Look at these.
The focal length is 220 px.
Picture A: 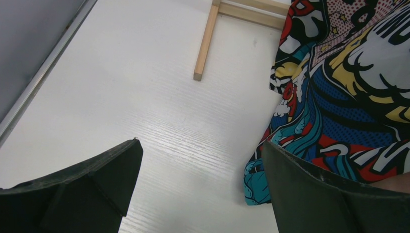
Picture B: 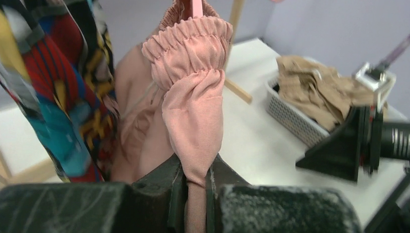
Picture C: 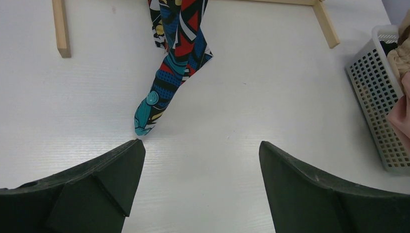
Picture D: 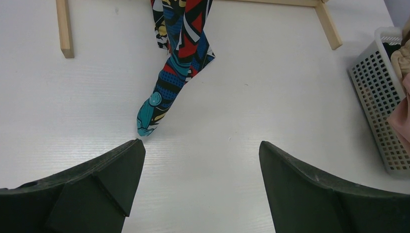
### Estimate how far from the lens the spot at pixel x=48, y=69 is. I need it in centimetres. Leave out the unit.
31.7

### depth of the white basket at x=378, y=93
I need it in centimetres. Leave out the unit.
46.4

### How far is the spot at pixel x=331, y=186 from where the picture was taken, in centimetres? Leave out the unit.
7.0

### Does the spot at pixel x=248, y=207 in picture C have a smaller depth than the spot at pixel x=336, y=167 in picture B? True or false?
False.

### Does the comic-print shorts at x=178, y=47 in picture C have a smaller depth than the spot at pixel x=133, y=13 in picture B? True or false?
True.

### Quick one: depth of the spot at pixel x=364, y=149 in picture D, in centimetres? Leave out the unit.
47.7

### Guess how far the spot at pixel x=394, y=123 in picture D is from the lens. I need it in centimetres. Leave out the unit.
38.6

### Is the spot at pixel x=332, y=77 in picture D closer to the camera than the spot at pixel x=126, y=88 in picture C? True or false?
False.

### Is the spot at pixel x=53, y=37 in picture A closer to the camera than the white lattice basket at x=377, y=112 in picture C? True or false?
True.

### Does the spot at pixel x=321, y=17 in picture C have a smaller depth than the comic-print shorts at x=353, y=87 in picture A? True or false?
False.

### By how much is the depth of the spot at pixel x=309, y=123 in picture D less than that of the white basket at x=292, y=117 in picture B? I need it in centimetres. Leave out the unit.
12.7

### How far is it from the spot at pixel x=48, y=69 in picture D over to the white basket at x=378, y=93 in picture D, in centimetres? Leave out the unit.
62.5

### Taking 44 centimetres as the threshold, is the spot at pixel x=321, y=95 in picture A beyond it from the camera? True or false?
False.

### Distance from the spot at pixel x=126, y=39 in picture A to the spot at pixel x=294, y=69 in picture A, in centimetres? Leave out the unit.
26.5

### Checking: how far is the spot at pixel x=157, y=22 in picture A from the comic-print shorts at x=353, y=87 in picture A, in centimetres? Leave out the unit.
30.3

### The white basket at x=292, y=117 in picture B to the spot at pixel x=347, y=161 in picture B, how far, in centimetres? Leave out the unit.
30.8

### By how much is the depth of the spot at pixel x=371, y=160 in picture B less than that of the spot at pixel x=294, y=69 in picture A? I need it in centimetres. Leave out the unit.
5.0

